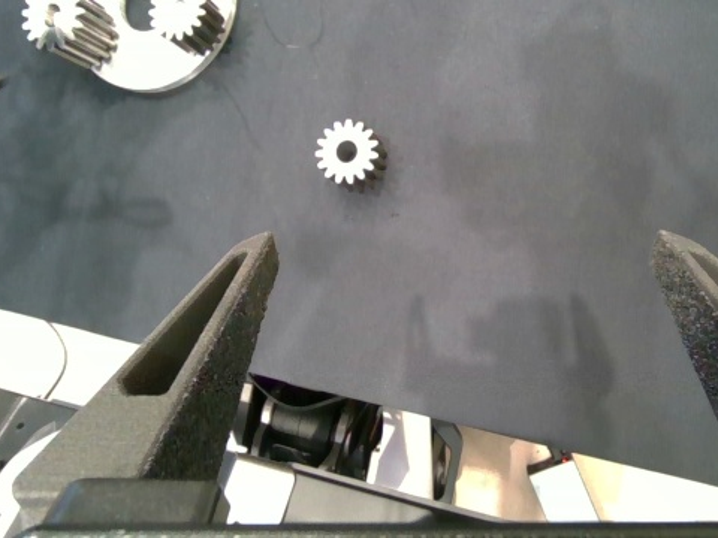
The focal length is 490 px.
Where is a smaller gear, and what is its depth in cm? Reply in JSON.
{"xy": [350, 151], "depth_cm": 32.0}
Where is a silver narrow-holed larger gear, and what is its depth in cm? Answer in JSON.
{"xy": [69, 24], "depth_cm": 33.0}
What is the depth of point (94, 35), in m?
0.344
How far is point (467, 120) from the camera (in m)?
0.324
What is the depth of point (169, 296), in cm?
35.9
